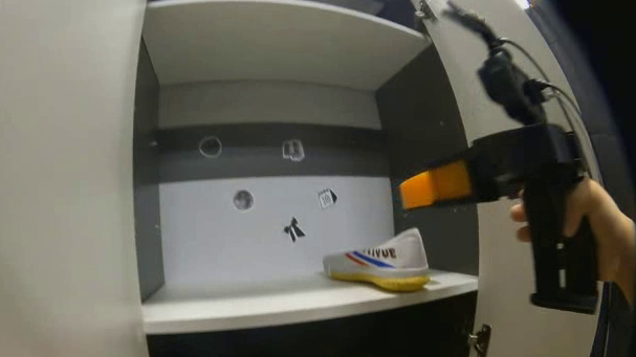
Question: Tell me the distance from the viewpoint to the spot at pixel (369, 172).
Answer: 64.1cm

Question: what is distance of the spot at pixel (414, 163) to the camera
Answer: 59.0cm

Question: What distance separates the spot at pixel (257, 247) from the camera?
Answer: 55.8cm

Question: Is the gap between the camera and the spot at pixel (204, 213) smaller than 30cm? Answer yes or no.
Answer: no

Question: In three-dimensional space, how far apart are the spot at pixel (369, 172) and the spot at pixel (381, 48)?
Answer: 27.2cm

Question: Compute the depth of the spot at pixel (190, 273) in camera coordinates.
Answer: 51.6cm

